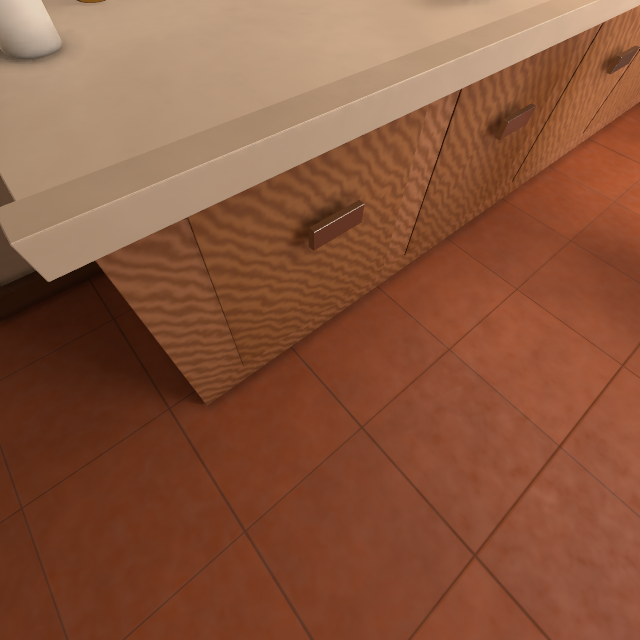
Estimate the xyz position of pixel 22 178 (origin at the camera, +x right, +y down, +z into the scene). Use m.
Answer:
(-0.308, -0.146, 0.357)

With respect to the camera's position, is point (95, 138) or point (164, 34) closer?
point (95, 138)

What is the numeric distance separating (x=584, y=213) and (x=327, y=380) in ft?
5.163

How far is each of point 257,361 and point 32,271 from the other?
0.936m

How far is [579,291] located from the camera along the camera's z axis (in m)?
1.452

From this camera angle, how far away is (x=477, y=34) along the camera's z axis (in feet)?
1.948

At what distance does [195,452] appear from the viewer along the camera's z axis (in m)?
1.068

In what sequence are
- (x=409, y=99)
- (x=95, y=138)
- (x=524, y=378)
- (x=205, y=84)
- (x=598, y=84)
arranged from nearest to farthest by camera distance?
1. (x=95, y=138)
2. (x=205, y=84)
3. (x=409, y=99)
4. (x=524, y=378)
5. (x=598, y=84)

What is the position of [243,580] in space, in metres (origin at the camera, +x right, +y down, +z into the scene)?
(-0.200, 0.682, 0.904)

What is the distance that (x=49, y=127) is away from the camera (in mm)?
407

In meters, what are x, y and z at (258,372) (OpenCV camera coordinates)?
(-0.217, 0.185, 1.215)

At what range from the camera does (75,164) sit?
37.2 centimetres

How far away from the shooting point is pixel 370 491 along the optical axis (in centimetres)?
102.4

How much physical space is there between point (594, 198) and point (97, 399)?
7.938 ft

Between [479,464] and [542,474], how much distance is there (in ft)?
0.628

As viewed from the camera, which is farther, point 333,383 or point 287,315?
point 333,383

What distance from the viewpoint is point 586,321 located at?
1372 millimetres

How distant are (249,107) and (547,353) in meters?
1.326

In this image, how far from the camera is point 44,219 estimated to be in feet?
1.071

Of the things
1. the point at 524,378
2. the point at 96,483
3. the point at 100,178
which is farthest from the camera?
the point at 524,378

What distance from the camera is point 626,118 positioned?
2.224 m

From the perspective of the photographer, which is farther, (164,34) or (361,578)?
(361,578)

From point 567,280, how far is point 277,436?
1370 millimetres
